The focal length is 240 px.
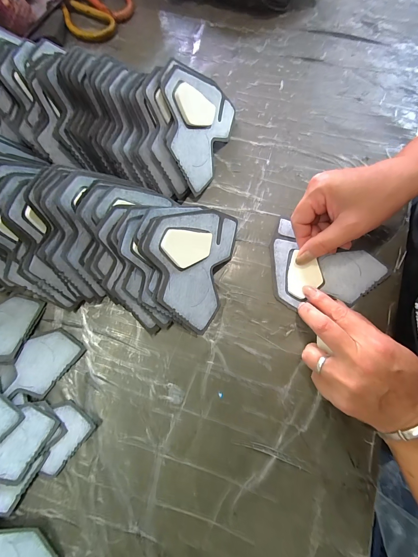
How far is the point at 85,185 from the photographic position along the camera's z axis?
223mm

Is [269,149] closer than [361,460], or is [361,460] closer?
[361,460]

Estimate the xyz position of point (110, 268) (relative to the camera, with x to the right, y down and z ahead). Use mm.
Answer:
(-99, -10, 243)

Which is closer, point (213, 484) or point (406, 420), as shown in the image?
point (406, 420)

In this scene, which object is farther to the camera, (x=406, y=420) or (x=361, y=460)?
(x=361, y=460)

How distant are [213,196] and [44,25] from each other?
0.34 metres

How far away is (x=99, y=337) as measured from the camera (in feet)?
0.88

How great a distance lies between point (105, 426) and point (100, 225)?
0.20 meters

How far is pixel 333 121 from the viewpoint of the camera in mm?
317

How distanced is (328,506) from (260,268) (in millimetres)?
235

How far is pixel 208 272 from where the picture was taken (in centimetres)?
26.2

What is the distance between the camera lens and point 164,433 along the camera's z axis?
24.5 cm

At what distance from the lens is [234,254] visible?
28.5 centimetres

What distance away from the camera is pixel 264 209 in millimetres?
294

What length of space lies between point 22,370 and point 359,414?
330mm

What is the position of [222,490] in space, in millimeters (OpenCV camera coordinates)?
(13, 203, 231)

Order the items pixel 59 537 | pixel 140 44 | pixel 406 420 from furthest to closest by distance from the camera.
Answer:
pixel 140 44 > pixel 59 537 > pixel 406 420

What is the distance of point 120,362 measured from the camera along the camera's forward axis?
261 mm

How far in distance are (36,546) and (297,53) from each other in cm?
64.4

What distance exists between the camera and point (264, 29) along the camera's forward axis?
1.139 ft

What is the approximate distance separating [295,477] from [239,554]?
0.08 m

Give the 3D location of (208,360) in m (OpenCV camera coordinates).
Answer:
(0.000, 0.088, 0.260)

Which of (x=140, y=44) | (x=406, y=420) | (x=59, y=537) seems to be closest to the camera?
(x=406, y=420)
